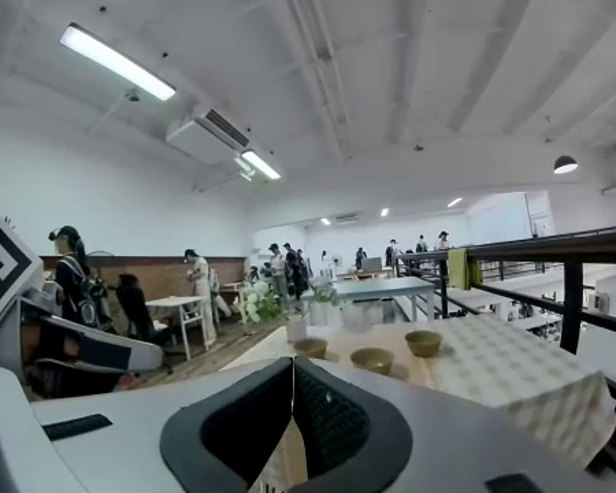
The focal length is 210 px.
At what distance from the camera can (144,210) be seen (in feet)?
8.53

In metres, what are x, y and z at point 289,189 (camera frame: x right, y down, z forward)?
(-0.432, -1.368, 4.877)

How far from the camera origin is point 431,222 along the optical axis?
487.8 cm

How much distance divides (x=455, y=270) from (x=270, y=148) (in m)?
3.75

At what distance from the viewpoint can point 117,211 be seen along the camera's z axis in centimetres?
217.3

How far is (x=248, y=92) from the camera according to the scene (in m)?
2.43

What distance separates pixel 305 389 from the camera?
85 mm

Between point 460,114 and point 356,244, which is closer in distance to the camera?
point 460,114

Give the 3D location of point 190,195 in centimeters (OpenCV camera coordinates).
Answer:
(-219.6, -100.0, 352.8)

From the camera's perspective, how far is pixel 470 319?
71.3 cm

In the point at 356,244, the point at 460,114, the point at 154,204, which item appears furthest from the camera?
the point at 356,244

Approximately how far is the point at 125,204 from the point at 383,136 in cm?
474.6

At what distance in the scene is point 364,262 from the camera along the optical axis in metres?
4.29

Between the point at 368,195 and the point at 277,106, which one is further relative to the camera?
the point at 368,195

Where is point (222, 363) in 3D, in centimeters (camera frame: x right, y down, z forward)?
(-98.0, 135.4, 206.2)

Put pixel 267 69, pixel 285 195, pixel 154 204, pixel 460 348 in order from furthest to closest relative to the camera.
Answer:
pixel 285 195
pixel 154 204
pixel 267 69
pixel 460 348

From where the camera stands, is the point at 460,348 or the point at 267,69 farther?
the point at 267,69

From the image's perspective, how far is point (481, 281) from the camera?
43.43 inches

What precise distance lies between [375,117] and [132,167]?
4.10m

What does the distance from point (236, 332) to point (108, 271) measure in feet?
7.06

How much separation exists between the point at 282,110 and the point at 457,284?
3236mm

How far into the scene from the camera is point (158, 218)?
282.0 centimetres

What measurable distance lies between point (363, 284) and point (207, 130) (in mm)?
2596
